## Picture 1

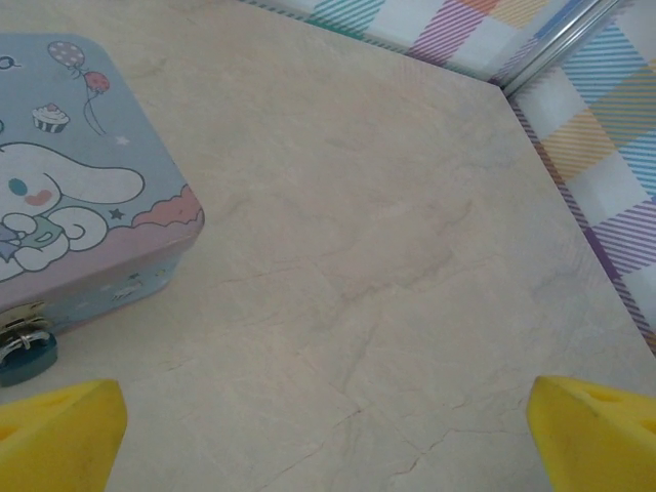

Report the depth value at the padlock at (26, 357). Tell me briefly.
I'd say 17.5 centimeters.
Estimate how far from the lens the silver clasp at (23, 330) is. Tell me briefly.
I'd estimate 16.4 centimeters.
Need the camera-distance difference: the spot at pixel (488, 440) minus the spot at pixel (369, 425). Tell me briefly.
Roughly 4.6 centimeters.
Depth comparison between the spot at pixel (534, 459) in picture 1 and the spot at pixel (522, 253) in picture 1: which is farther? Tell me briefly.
My answer is the spot at pixel (522, 253) in picture 1.
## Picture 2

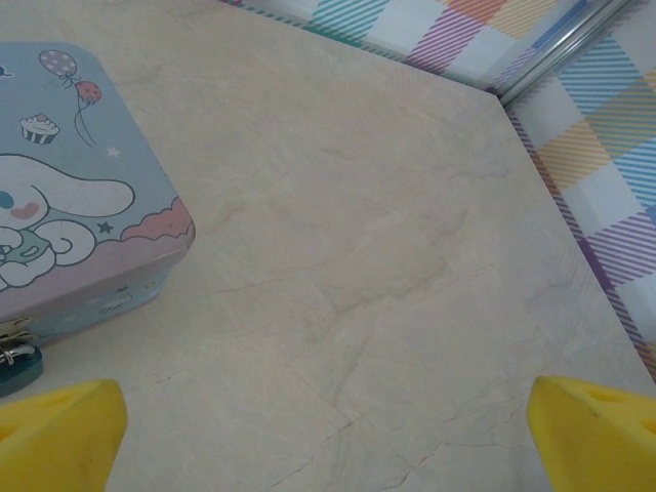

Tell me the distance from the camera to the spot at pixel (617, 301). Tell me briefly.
Somewhere near 61.2 centimeters.
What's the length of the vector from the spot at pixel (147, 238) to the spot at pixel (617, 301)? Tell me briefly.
That's roughly 69.2 centimeters.
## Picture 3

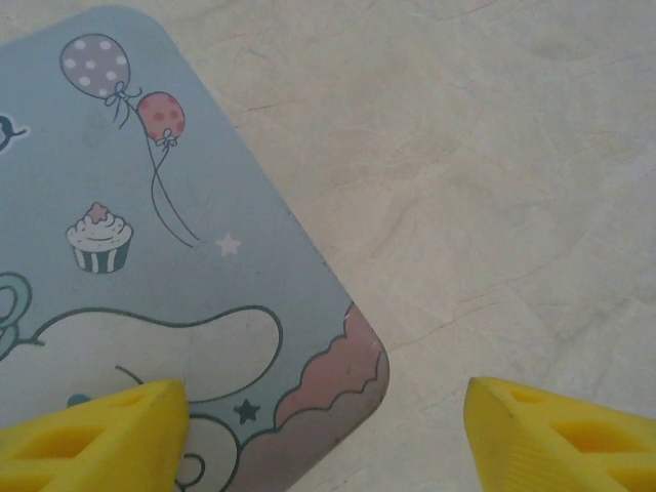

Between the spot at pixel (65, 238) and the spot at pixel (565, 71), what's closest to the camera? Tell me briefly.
the spot at pixel (65, 238)
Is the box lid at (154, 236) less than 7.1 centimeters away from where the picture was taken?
Nope.
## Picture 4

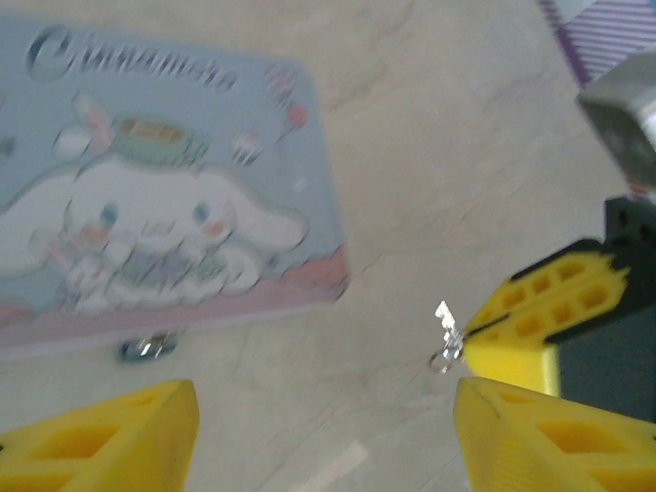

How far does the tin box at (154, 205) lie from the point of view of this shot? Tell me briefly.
I'd estimate 16.1 centimeters.
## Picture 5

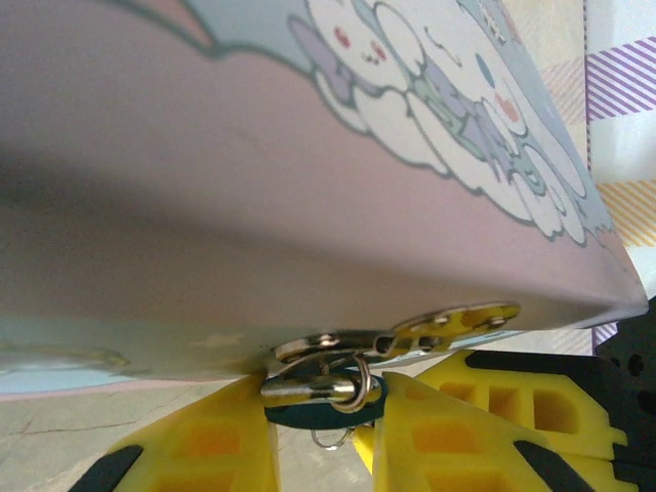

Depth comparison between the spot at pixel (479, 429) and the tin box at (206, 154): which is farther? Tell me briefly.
It's the spot at pixel (479, 429).
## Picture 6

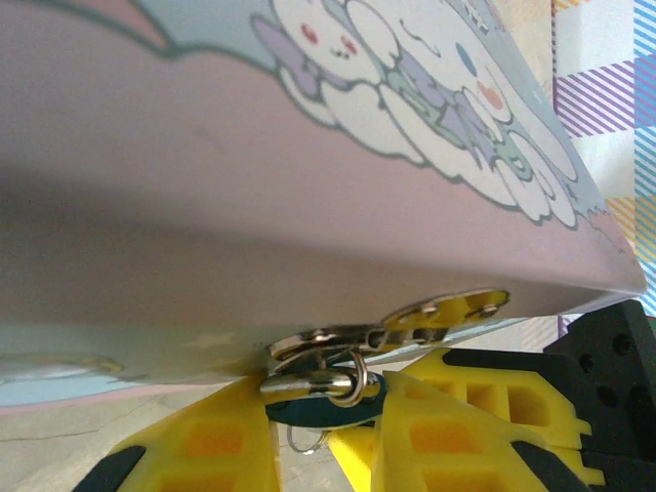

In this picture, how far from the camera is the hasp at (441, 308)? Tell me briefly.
Close to 7.0 centimeters.
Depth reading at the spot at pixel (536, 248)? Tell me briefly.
7.4 centimeters.
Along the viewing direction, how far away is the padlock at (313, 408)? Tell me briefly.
I'd say 8.5 centimeters.
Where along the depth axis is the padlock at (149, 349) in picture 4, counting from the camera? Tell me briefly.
Its depth is about 21.5 centimeters.
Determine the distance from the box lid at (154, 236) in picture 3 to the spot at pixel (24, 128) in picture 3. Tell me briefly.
~3.9 centimeters
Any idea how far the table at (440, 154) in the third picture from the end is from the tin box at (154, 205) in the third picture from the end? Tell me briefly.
Around 27.0 centimeters, point to point.
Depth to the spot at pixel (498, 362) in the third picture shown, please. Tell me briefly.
I'd estimate 20.0 centimeters.
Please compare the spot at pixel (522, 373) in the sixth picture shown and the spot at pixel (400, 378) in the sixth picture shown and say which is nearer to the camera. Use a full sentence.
The spot at pixel (400, 378) in the sixth picture shown is closer to the camera.
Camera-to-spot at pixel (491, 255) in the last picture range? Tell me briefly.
It's roughly 6.3 centimeters from the lens.
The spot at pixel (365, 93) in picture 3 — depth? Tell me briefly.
Its depth is about 20.0 centimeters.
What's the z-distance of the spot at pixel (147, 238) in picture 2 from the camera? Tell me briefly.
Around 18.0 centimeters.
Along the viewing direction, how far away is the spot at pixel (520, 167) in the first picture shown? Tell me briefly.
Somewhere near 58.2 centimeters.
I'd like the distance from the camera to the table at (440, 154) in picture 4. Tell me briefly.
35.8 centimeters from the camera.
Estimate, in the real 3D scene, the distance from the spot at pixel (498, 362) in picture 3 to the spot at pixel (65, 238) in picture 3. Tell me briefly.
Straight line: 19.3 centimeters.
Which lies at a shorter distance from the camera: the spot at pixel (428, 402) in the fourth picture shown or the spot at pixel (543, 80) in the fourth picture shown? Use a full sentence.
The closer one is the spot at pixel (428, 402) in the fourth picture shown.
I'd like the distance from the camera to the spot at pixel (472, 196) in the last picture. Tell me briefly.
It's roughly 6.5 centimeters from the lens.
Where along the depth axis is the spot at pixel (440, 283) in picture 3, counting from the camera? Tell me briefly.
19.8 centimeters or so.
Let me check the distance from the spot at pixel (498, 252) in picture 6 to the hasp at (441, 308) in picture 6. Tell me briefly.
Straight line: 1.4 centimeters.
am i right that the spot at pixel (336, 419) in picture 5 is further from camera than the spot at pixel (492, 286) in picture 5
Yep.
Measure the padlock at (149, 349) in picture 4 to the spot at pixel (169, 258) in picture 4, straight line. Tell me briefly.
Best guess: 8.1 centimeters.
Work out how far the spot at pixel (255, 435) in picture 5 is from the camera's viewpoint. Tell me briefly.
Approximately 6.8 centimeters.
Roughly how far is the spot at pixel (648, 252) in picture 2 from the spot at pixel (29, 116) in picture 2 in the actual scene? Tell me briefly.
Just about 73.2 centimeters.
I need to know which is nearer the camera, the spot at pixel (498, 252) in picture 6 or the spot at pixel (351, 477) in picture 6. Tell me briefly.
The spot at pixel (498, 252) in picture 6, I think.
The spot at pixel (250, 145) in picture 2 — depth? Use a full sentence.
The spot at pixel (250, 145) in picture 2 sits about 34.3 centimeters away.
